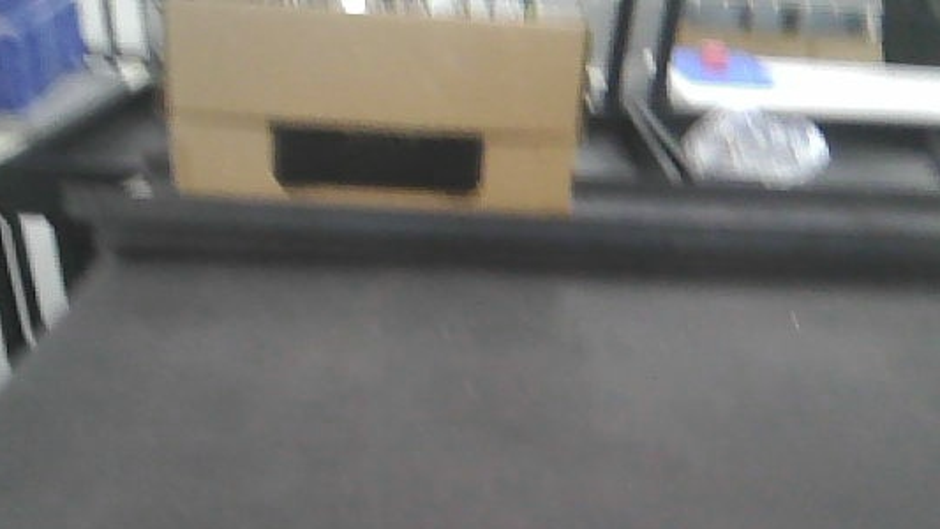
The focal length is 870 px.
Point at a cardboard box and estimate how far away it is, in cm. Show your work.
Position in the image: (297, 101)
Opposite edges: (168, 95), (579, 117)
Apparent size = sqrt((579 - 168)**2 + (117 - 95)**2) = 412 px
Physical size ~ 45.7 cm
Distance = focal length * physical size / apparent size = 870 * 45.7 / 412 = 96.5 cm
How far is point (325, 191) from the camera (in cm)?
103.0
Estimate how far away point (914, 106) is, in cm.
222.0
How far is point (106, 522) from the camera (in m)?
0.634
